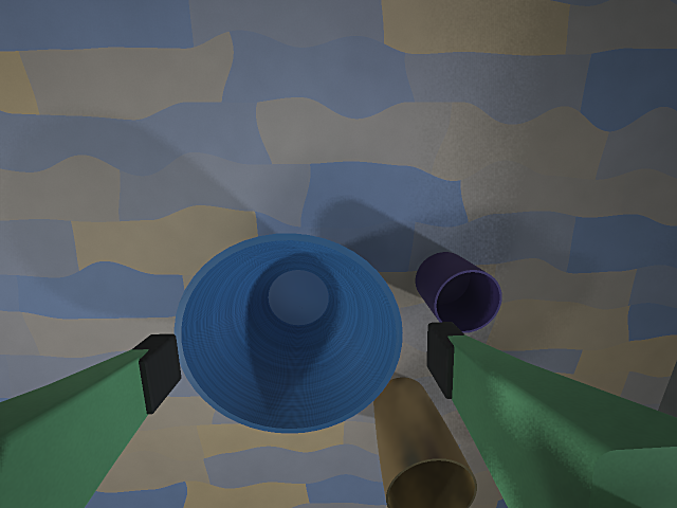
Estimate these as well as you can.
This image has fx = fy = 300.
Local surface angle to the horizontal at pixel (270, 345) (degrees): 56
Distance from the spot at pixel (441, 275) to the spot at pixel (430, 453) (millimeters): 124
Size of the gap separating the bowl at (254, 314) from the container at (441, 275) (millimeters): 37
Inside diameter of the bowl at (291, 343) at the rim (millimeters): 136
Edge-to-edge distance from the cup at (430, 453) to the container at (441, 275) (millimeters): 76
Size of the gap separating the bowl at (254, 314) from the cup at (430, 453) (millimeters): 44
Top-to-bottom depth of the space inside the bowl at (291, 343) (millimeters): 69
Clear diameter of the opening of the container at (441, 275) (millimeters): 47
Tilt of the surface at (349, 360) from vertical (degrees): 31
